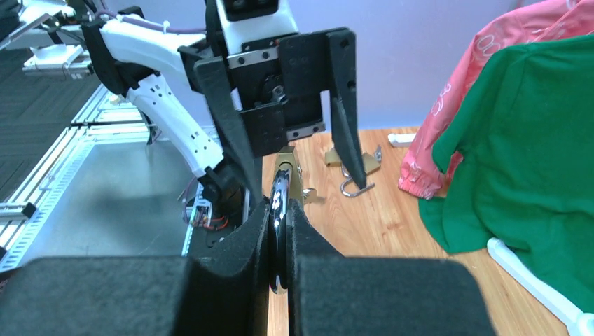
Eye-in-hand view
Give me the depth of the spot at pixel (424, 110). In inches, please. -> 34.5
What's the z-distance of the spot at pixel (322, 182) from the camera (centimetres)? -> 73.1
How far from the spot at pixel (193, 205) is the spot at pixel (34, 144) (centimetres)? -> 233.5
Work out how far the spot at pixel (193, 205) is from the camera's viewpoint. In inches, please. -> 27.4
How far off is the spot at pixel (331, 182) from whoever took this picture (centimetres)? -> 73.0
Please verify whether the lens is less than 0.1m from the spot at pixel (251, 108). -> no
